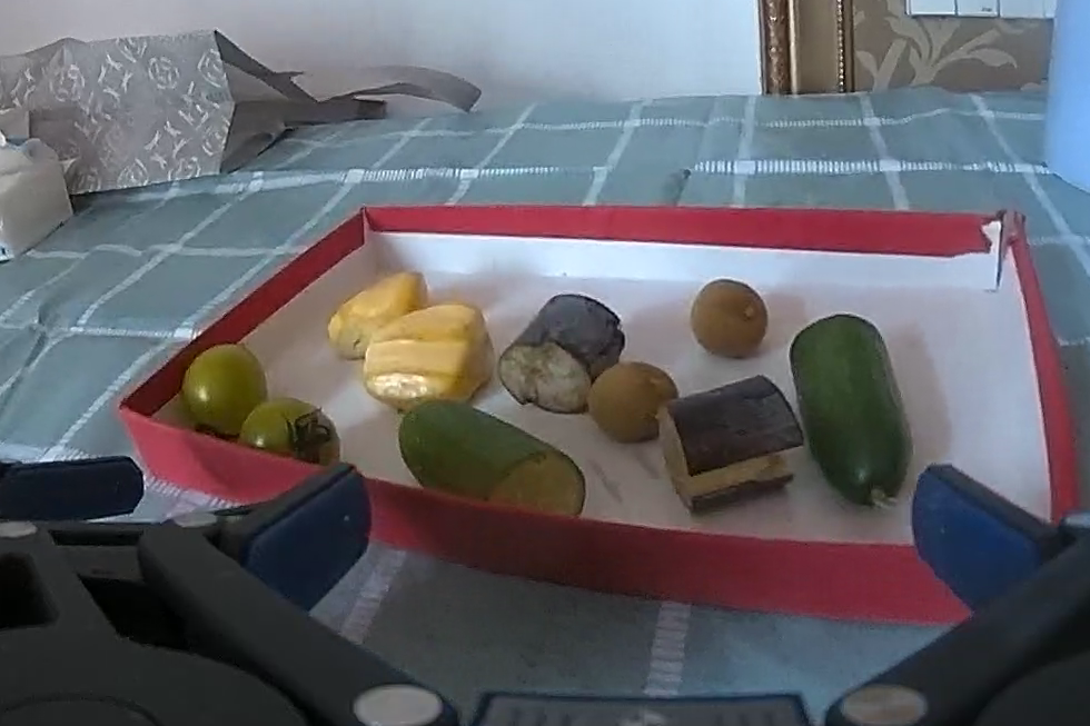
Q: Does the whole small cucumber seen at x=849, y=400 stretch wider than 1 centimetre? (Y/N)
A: Y
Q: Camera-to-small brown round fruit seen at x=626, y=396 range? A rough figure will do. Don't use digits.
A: twenty-seven centimetres
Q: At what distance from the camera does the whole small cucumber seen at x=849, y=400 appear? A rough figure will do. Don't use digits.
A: twenty-four centimetres
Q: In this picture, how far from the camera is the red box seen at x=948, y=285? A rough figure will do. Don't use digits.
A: thirty-four centimetres
